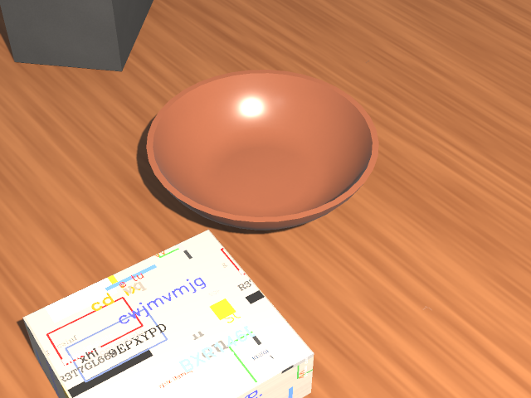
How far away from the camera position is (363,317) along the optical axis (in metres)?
0.359

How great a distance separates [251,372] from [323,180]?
0.134m

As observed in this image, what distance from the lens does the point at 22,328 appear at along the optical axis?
1.163 ft

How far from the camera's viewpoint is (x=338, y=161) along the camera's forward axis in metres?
0.415

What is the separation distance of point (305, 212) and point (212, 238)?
0.139 feet

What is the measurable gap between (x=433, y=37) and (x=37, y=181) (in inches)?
9.84

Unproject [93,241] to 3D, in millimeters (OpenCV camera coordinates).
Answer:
(-80, 20, 390)

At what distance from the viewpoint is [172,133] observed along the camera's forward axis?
1.359 ft

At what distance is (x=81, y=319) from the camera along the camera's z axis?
0.323 m

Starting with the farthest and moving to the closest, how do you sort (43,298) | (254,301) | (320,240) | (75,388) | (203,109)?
1. (203,109)
2. (320,240)
3. (43,298)
4. (254,301)
5. (75,388)

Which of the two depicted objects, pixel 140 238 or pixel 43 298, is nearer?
pixel 43 298

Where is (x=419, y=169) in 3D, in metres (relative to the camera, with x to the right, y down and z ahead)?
(0.078, -0.015, 0.425)

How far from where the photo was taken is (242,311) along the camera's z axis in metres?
0.325

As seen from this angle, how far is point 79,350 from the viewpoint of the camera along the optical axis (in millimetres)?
312

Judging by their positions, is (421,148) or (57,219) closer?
(57,219)

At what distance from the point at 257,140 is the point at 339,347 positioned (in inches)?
5.15

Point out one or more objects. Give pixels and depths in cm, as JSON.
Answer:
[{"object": "bowl", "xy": [262, 148], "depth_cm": 43.0}]

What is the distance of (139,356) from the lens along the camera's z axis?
310 millimetres
